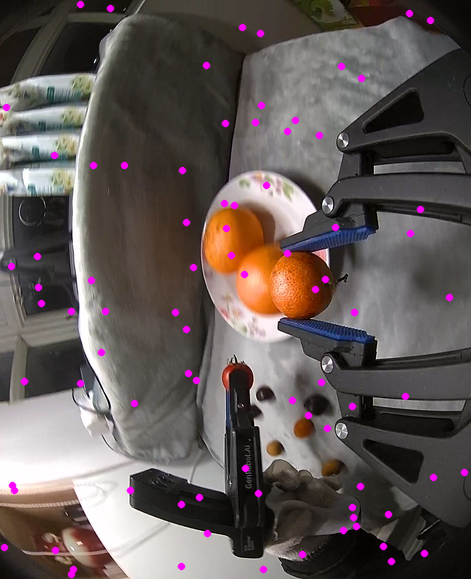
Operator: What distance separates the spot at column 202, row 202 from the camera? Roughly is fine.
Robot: 27 centimetres
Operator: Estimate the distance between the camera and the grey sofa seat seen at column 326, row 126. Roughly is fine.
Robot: 16 centimetres
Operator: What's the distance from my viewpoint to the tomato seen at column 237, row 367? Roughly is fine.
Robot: 20 centimetres
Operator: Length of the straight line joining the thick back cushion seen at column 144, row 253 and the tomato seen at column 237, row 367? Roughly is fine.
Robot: 16 centimetres
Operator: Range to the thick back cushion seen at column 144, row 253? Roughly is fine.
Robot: 24 centimetres
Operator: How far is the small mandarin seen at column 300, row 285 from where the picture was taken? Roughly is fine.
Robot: 10 centimetres
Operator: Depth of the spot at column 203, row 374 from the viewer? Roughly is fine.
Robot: 40 centimetres
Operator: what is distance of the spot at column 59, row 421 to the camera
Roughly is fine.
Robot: 42 centimetres
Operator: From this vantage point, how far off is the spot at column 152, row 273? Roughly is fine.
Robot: 26 centimetres
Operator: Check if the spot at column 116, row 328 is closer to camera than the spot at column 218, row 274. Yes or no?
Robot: Yes
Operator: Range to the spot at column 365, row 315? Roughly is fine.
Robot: 17 centimetres
